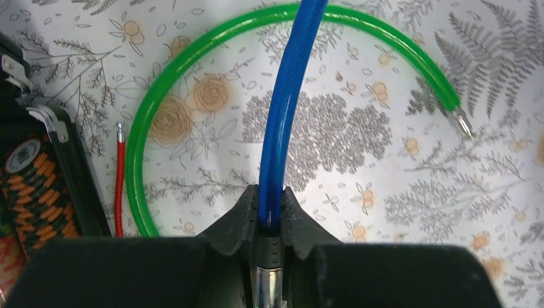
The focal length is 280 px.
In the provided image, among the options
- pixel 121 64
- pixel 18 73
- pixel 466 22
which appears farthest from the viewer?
pixel 466 22

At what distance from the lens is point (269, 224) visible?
0.13 m

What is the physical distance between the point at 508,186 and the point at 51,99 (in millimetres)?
413

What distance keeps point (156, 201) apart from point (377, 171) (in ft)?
0.64

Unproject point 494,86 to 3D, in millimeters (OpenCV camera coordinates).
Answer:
(200, -64, 247)

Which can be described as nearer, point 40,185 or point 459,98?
point 40,185

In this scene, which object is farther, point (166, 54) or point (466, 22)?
point (466, 22)

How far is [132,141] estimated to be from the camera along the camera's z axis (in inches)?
8.36

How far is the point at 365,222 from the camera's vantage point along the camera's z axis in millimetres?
260

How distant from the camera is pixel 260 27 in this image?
21.5cm

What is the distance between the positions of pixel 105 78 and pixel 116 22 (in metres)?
0.04

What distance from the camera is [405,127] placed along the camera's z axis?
0.24m

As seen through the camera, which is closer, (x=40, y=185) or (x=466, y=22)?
(x=40, y=185)

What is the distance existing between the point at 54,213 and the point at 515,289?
1.448 ft

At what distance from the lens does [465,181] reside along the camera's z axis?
0.26 meters

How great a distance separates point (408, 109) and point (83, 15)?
10.59 inches

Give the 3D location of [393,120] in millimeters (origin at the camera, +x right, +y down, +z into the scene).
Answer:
(106, -32, 242)

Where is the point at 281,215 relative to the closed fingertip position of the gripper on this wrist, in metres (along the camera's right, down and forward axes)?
(0.005, 0.004, -0.043)

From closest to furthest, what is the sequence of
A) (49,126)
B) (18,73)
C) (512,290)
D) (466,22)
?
(18,73)
(49,126)
(466,22)
(512,290)

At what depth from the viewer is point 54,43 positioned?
201mm

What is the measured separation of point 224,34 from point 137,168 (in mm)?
123

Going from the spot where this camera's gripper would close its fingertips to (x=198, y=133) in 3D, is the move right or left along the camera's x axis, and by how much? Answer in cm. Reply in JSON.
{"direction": "left", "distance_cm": 5.9}

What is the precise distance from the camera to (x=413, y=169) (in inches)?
10.01

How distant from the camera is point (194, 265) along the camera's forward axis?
1.51 inches

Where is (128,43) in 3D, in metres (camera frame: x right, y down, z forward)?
(-0.109, -0.086, 0.206)

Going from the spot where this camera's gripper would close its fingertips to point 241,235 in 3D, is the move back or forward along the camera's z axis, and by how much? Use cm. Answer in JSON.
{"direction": "back", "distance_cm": 6.8}

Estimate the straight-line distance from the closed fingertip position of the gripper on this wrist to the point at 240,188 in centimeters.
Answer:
9.4
